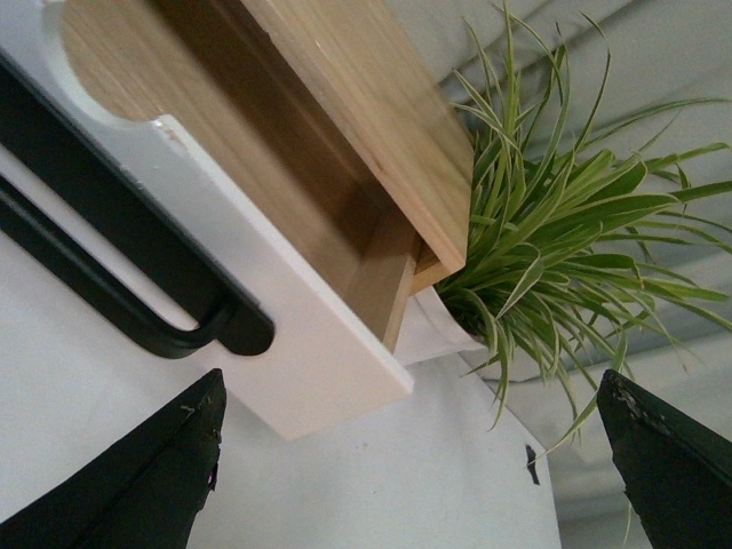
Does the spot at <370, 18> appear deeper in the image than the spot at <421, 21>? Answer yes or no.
no
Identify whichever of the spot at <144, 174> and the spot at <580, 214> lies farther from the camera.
Depth comparison of the spot at <144, 174> and the spot at <580, 214>: the farther is the spot at <580, 214>.
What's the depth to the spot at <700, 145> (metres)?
From the lens, the spot at <700, 145> is about 0.480 m away.
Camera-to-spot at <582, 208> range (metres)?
The camera sees the spot at <582, 208> at a depth of 0.388 m.
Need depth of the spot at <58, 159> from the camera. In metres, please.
Relative to the camera, the spot at <58, 159> sits at a depth of 0.155 m.
